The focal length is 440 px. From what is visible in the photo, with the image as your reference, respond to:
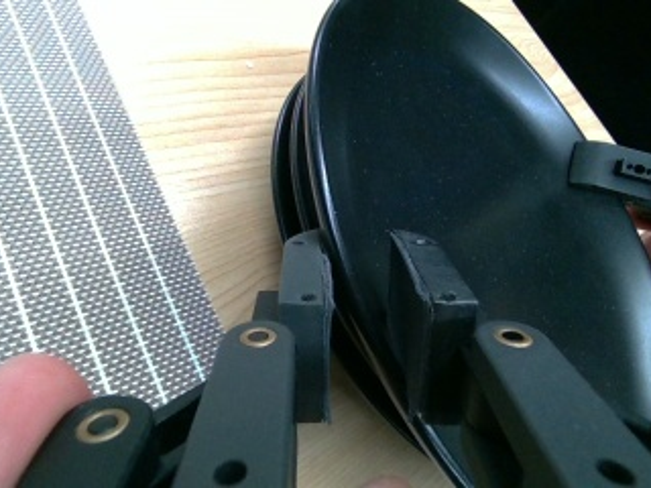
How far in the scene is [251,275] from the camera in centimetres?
16.1

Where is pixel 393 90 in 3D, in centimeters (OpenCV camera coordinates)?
(2.7, -6.1, 17.5)

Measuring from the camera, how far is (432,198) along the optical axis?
176mm

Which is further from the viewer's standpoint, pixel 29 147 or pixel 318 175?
pixel 29 147

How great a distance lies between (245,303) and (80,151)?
0.247ft

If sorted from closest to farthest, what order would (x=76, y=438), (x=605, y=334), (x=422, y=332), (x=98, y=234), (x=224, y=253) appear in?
(x=76, y=438) → (x=422, y=332) → (x=98, y=234) → (x=224, y=253) → (x=605, y=334)

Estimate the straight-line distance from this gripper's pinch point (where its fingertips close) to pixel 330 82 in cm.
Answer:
6.5

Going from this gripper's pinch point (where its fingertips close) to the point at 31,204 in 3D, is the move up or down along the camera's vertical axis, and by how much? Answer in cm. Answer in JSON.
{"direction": "up", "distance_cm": 1.9}

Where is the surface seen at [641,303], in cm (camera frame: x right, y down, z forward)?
(14.7, 2.8, 20.6)

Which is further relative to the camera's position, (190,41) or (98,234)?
(190,41)

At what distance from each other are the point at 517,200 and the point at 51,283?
0.630 ft

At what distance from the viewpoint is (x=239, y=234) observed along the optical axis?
16.6 centimetres

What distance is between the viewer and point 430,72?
0.192 meters

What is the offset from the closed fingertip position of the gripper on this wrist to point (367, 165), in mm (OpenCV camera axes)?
(6, -34, 38)

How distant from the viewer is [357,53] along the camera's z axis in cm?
16.2

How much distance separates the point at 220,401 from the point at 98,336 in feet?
0.279

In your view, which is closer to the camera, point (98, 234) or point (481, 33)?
point (98, 234)

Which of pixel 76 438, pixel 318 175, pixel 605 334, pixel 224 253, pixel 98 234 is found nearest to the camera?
pixel 76 438

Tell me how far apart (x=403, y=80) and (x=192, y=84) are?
0.089 metres

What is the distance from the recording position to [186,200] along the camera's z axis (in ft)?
0.526

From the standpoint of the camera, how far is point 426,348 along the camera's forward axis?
0.076 m

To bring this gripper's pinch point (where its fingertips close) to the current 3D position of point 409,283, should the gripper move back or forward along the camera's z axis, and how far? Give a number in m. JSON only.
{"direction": "back", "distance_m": 0.030}

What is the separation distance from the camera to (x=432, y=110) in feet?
0.622

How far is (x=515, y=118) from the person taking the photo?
221 millimetres

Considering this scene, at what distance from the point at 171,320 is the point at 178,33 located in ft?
0.439

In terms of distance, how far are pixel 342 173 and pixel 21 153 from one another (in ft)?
0.329

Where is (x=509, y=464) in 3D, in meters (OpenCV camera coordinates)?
(0.027, 0.032, 0.064)
